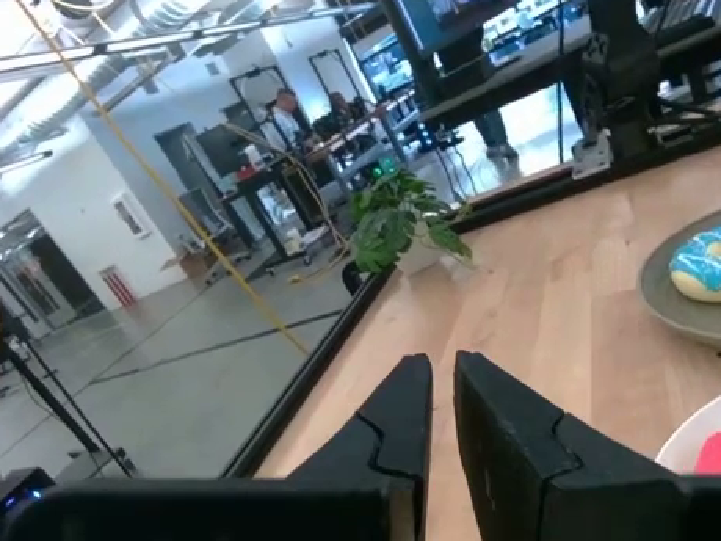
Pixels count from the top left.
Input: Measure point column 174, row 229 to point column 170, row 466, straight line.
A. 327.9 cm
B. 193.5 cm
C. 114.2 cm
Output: A
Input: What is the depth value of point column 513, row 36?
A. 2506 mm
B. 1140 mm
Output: B
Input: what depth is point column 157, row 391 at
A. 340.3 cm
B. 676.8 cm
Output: A
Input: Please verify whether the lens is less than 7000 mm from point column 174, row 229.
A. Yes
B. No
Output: A
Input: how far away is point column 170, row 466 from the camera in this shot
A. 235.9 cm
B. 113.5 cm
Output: A
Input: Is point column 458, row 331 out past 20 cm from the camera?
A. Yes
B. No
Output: A
